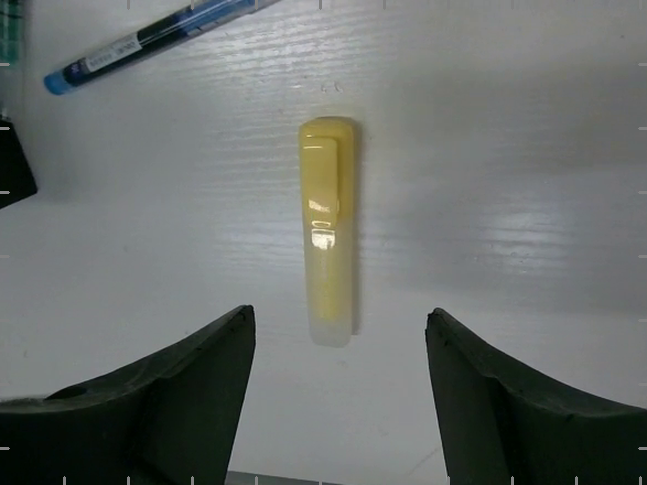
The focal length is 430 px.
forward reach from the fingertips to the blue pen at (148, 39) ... 10 cm
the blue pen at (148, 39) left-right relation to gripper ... left
